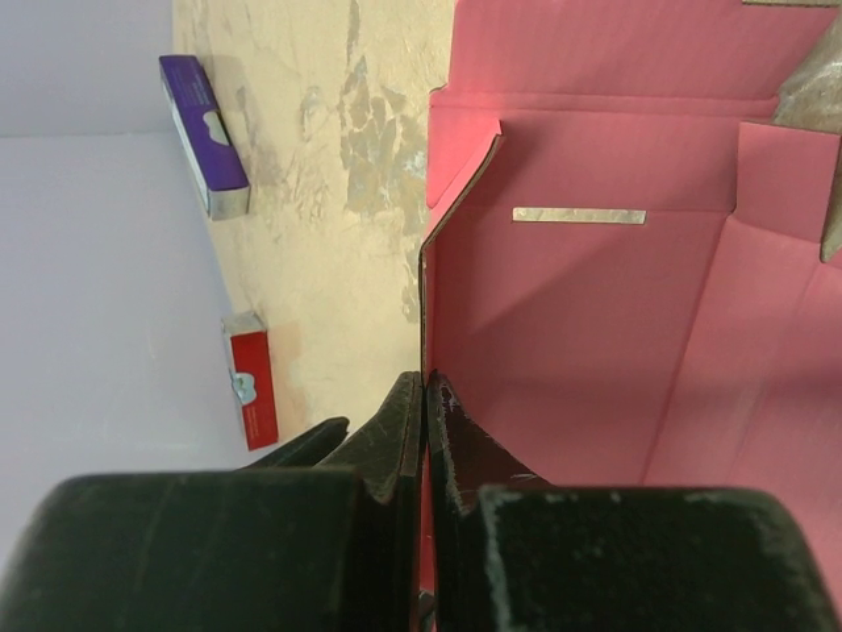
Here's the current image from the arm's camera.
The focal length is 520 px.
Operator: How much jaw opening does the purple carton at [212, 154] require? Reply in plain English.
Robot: The true width of the purple carton at [212, 154] is 46 mm.
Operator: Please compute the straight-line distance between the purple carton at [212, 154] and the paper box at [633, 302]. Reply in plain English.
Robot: The 3D distance between the purple carton at [212, 154] and the paper box at [633, 302] comes to 491 mm.
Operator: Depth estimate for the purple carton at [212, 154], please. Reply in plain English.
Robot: The distance between the lens and the purple carton at [212, 154] is 519 mm.
